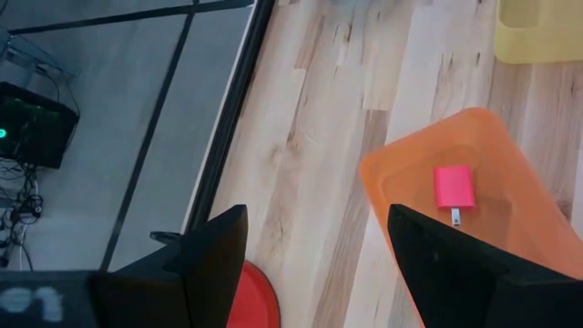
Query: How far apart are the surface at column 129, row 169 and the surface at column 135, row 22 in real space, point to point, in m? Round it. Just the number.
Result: 1.27
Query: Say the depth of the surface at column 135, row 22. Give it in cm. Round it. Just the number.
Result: 234
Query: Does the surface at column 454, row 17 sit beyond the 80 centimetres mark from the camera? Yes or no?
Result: No
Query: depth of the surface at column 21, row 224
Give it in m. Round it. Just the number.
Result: 2.28
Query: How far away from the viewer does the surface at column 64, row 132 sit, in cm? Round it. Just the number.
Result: 228
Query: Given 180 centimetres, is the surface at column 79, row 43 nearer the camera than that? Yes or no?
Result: No
